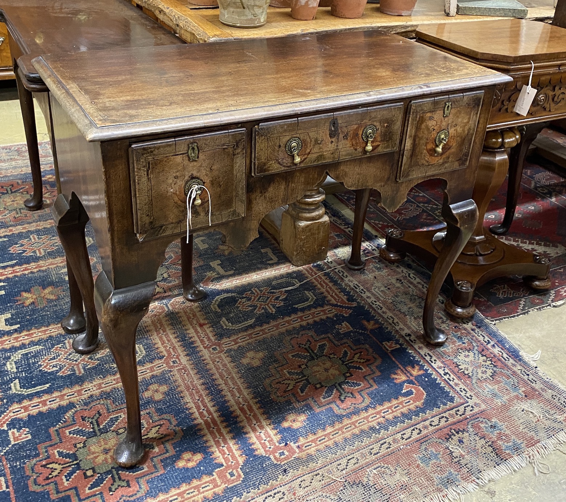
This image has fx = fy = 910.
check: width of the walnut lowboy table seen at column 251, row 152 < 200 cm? yes
